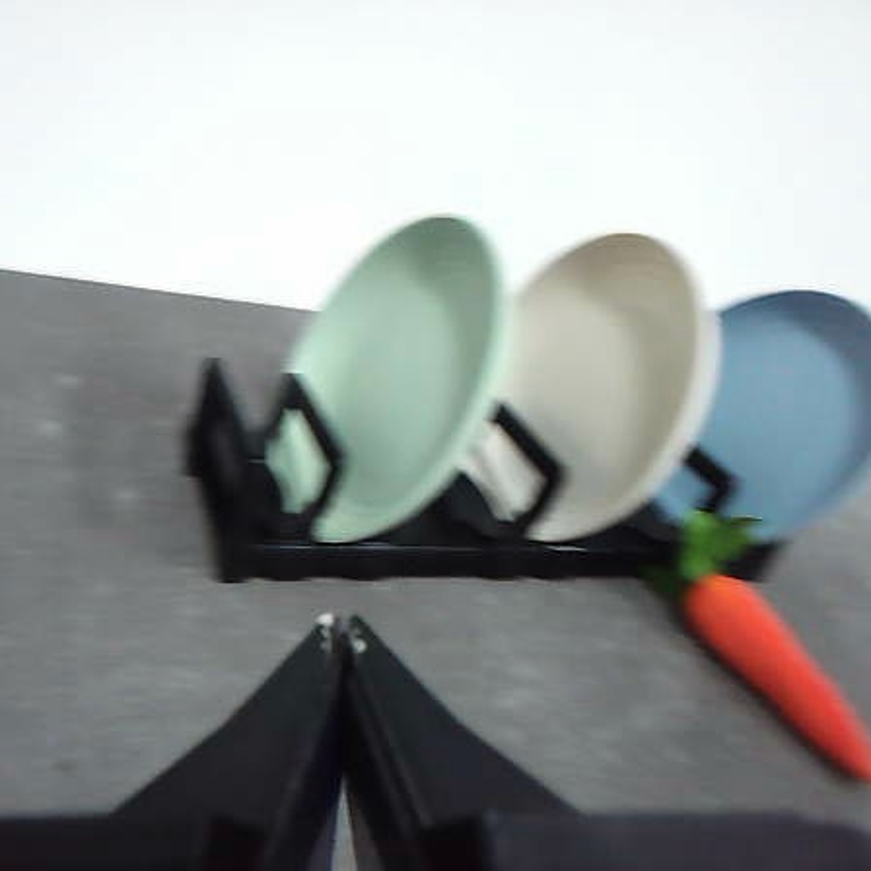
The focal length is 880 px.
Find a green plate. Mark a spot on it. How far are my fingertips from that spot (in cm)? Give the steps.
Where the fingertips would meet: pixel (340, 646), depth ≈ 13.3 cm
Green plate: pixel (399, 376), depth ≈ 55.3 cm
Ahead = object depth - fingertip depth = 55.3 - 13.3 = 42.0 cm
Right of the fingertips ≈ 3.7 cm
Down from the fingertips ≈ -8.4 cm
Straight-line distance = √(ahead² + right² + down²) = √(42.0² + 3.7² + (-8.4)²) = 43.0 cm
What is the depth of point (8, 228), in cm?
75.6
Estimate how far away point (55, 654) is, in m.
0.404
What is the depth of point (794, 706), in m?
0.496
